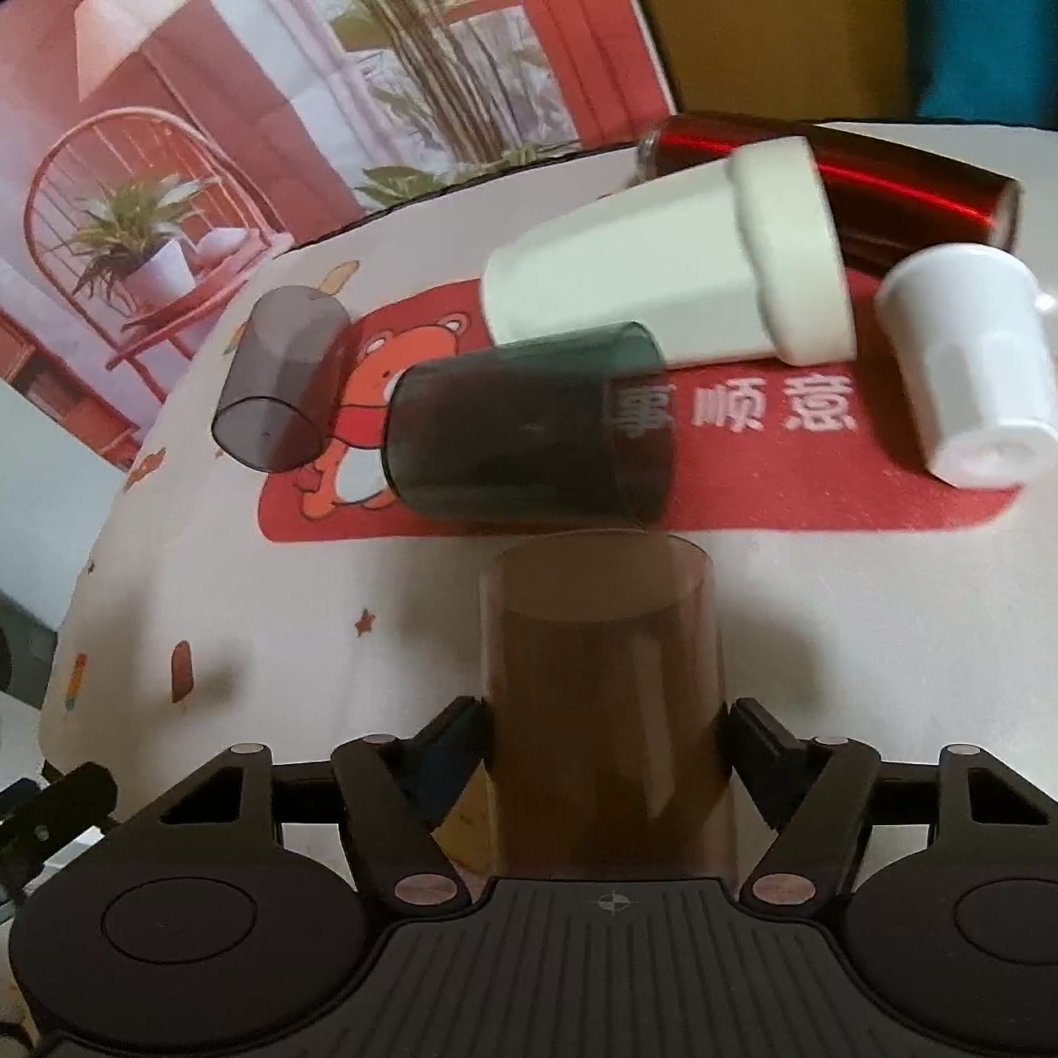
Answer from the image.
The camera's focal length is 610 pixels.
Question: Is the dark green cup seen at (530, 432) narrow enough for fingers limited to a 30 mm opening?
Answer: No.

Question: Going by the picture alone, is the brown cup seen at (603, 692) up or down from the dark green cup seen at (530, 432)? One word.
Answer: down

Question: If the white tumbler were slid to the brown cup seen at (603, 692), which way would it move in the image, down or up?
Answer: down

